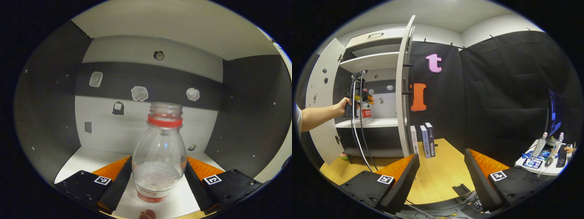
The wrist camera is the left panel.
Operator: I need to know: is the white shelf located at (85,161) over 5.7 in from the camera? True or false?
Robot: True
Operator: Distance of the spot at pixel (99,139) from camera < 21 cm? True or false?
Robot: False
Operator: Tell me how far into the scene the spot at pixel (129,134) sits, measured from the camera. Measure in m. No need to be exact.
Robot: About 0.29 m.
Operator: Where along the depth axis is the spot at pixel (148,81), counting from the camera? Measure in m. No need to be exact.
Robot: About 0.25 m from the camera.
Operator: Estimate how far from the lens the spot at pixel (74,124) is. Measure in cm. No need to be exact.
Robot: Depth: 26 cm.
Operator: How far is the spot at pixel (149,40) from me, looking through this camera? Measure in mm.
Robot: Around 215 mm.
